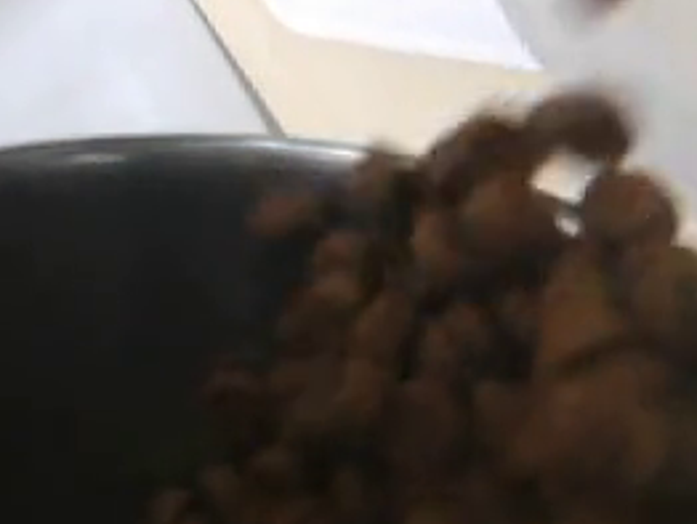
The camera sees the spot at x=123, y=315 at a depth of five inches.
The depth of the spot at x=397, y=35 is eighteen inches.
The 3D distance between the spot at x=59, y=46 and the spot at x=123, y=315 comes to eighteen inches.
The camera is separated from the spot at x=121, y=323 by five inches.
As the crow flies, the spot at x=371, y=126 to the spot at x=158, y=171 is fifteen inches.
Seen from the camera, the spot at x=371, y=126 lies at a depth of twenty inches.
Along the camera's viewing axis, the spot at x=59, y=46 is twenty-two inches out.
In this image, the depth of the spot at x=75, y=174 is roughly five inches.
